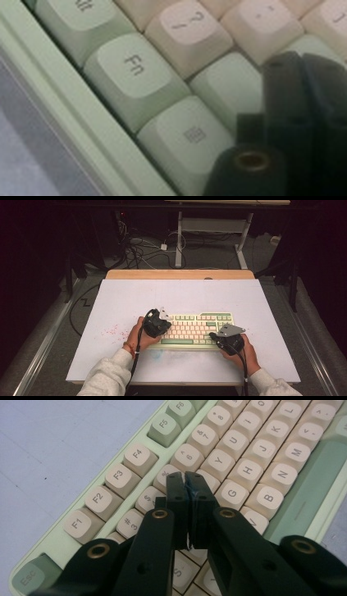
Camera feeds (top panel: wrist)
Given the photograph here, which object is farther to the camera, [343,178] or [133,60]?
[133,60]

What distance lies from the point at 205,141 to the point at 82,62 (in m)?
0.039

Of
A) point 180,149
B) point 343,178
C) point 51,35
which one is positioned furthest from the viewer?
point 51,35

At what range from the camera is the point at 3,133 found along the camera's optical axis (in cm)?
13.4

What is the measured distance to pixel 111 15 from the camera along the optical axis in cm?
11.9

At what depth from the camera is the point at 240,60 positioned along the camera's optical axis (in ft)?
0.367

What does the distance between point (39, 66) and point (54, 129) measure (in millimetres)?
17

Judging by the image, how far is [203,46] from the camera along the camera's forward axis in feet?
0.374

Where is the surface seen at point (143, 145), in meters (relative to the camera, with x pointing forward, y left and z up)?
(0.110, 0.006, -0.011)

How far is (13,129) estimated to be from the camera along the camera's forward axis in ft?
0.441

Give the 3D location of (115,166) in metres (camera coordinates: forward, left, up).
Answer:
(0.108, 0.013, -0.016)

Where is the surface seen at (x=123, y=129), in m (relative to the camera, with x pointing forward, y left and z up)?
(0.112, 0.011, -0.008)

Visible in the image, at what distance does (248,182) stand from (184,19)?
2.37 inches

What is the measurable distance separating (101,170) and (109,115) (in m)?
0.013

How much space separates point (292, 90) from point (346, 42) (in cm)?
4.1

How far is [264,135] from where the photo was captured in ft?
0.275

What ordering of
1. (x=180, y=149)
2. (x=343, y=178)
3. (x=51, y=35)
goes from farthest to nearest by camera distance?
(x=51, y=35), (x=180, y=149), (x=343, y=178)

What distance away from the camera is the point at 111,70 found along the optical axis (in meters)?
0.111

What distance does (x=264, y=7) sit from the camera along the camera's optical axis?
0.392 feet

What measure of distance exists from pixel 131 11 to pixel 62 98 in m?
0.029

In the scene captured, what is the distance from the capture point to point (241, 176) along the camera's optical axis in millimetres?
70

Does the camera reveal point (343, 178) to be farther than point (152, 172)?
No
